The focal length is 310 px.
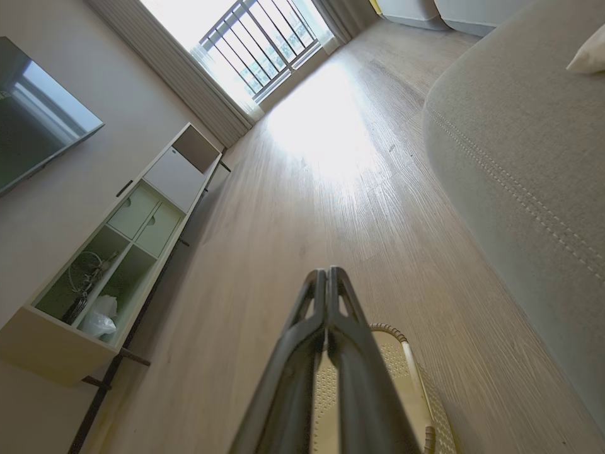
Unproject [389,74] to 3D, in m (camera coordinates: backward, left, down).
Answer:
(-1.609, -0.456, -0.801)

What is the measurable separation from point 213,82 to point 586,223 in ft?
11.234

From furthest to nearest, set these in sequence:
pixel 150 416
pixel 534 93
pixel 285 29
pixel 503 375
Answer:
pixel 285 29, pixel 150 416, pixel 503 375, pixel 534 93

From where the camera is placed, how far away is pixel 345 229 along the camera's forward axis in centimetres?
96.8

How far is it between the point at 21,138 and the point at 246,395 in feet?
5.834

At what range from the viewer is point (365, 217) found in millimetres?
940

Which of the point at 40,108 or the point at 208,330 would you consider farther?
the point at 40,108

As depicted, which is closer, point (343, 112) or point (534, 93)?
point (534, 93)

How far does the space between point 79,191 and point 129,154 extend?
57.1 centimetres

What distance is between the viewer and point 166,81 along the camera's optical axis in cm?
315.5

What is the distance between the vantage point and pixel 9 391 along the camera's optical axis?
122.1 cm

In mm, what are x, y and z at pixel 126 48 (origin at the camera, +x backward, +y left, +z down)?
(-2956, 1636, -1663)

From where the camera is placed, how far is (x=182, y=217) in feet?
6.161

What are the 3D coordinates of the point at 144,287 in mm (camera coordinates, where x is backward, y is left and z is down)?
(-1450, 709, 272)

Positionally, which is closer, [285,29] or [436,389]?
[436,389]

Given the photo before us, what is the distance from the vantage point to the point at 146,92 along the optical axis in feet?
9.371

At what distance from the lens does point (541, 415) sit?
38.2 cm

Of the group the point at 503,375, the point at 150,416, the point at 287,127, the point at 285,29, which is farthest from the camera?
the point at 285,29

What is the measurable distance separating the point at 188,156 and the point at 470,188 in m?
2.185

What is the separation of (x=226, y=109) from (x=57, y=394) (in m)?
2.748

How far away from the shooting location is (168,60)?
3.035 metres

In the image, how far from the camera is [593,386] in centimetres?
20.9

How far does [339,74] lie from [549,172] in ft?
7.882
